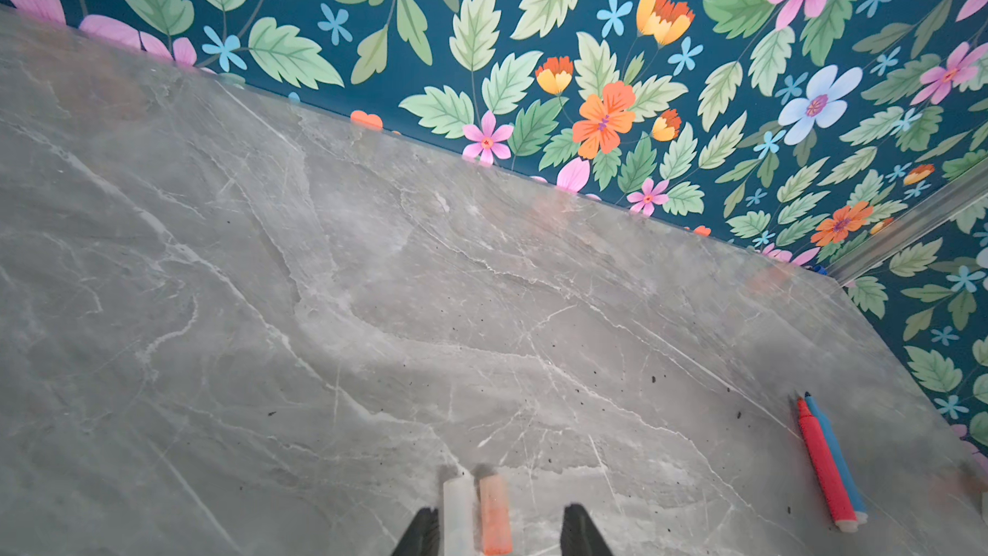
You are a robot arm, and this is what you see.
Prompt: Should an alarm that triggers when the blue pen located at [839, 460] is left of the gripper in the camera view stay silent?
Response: Yes.

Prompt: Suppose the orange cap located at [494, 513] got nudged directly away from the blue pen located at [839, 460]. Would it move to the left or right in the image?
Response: Left.

